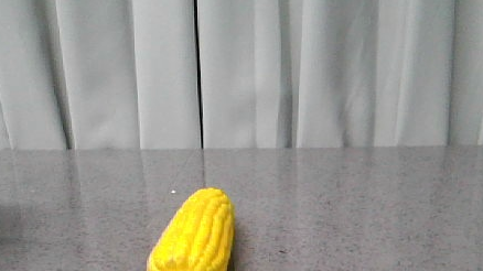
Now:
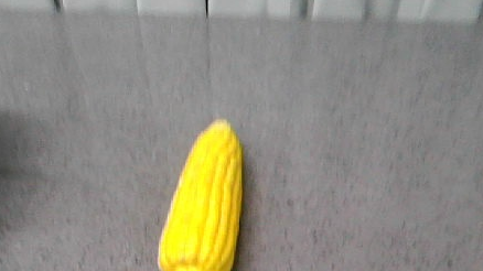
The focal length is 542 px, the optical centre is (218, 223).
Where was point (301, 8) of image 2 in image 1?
[286, 144]
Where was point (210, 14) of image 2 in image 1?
[204, 148]
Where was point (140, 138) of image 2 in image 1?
[136, 217]
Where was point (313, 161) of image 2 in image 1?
[304, 225]
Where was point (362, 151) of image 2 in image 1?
[351, 218]
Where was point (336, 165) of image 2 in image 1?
[327, 228]
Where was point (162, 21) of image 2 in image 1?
[162, 152]
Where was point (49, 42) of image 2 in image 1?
[57, 166]
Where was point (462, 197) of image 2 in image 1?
[454, 244]
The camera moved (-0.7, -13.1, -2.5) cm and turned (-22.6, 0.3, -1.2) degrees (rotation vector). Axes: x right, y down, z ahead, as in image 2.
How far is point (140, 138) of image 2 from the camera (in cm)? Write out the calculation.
Same point in image 1: (136, 217)
Lens distortion: small
Corrected for the turn = (136, 217) rotated by (22.6, -0.3, 1.2) degrees = (128, -12)
Shift in y = -12 - 138 = -150 px
Pixels from centre = -12 - 223 = -235 px
Depth = (focal length × move down - pixels from centre × move ahead) / shift = (542 × (-13.1) - (-235) × (-2.5)) / (-150) = (-7100.2 - 587.5) / (-150) = -7687.7 / (-150) = 51.3 cm
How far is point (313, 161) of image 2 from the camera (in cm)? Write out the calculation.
Same point in image 1: (304, 225)
Lens distortion: small
Corrected for the turn = (304, 225) rotated by (22.6, -0.3, 1.2) degrees = (310, 2)
Shift in y = 2 - 161 = -159 px
Pixels from centre = 2 - 223 = -221 px
Depth = (focal length × move down - pixels from centre × move ahead) / shift = (542 × (-13.1) - (-221) × (-2.5)) / (-159) = (-7100.2 - 552.5) / (-159) = -7652.7 / (-159) = 48.1 cm
